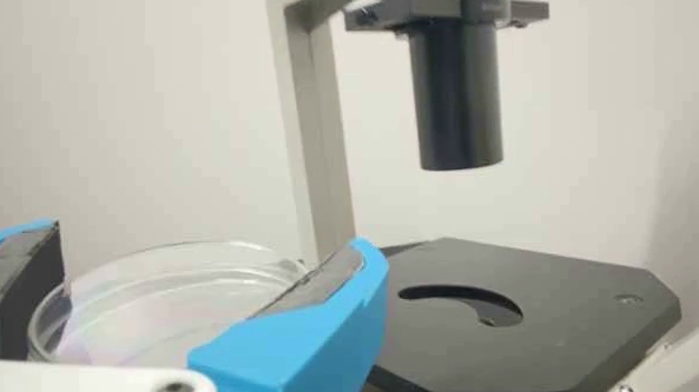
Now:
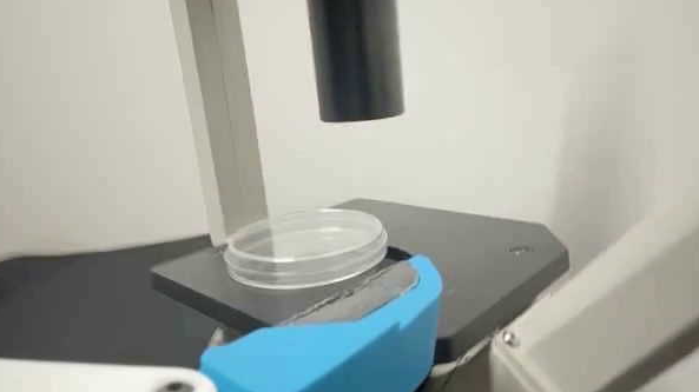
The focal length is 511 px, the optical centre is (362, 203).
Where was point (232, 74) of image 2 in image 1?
[329, 122]
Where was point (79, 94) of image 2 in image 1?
[172, 134]
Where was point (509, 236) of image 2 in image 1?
[613, 281]
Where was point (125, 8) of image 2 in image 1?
[214, 55]
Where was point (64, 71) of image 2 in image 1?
[159, 113]
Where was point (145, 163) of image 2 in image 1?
[229, 196]
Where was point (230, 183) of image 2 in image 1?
[325, 223]
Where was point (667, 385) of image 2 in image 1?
out of view
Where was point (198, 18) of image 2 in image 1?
[300, 72]
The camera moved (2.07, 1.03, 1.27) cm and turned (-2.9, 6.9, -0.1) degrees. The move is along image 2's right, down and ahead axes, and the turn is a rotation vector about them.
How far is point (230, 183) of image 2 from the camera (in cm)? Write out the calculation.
Same point in image 1: (325, 223)
Lens distortion: small
Without the rotation = (325, 223) rotated by (2.9, -6.9, 0.1) degrees = (262, 197)
Shift in x = 262 - 230 = 32 px
Pixels from centre = 262 - 362 = -100 px
Depth = (focal length * move right - pixels from centre * move ahead) / shift = (511 * 2.07 - (-100) * 1.27) / 32 = (1057.77 - (-127)) / 32 = 1184.77 / 32 = 37.0 cm
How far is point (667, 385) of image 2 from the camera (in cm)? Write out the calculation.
Same point in image 1: out of view, so can't triangulate
Depth ~ 48.8 cm
